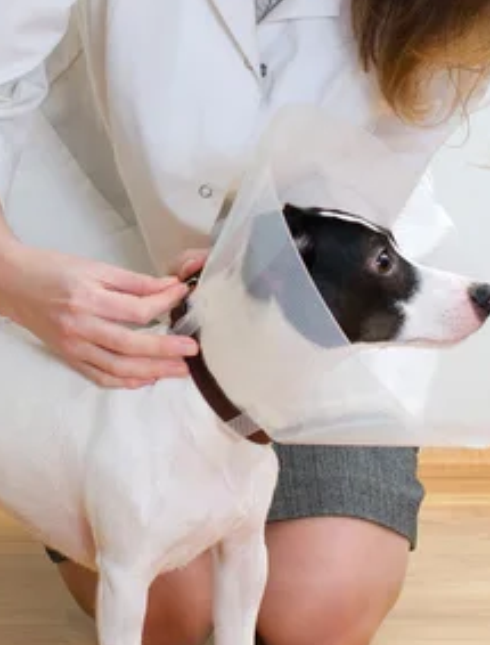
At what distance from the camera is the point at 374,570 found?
72.4 inches

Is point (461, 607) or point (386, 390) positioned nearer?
point (386, 390)

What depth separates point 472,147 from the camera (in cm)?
231

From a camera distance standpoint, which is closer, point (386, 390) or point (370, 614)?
point (386, 390)

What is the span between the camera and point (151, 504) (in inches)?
58.0

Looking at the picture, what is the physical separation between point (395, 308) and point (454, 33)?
1.16ft

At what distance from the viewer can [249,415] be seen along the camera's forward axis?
1448 millimetres

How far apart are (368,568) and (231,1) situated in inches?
21.6

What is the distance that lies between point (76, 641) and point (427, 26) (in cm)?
68

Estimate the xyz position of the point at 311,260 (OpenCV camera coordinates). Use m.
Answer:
(0.05, -0.04, 1.38)

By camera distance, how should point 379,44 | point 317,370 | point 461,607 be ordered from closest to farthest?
point 317,370 < point 379,44 < point 461,607

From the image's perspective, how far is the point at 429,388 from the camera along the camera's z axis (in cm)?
146

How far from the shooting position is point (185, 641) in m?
1.83

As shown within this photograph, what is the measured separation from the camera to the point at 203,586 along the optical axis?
71.6 inches

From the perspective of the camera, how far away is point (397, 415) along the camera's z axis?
4.65 ft

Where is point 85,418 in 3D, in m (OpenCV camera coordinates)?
(-0.12, 0.07, 1.51)

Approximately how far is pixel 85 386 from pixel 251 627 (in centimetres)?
25

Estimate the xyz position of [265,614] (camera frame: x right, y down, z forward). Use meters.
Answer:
(0.02, 0.27, 1.82)

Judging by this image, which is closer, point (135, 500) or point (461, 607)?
point (135, 500)

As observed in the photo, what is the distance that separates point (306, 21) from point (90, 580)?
57cm

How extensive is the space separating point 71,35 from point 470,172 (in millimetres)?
634

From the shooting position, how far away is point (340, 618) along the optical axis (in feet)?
5.89

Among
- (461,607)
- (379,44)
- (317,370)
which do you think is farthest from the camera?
(461,607)
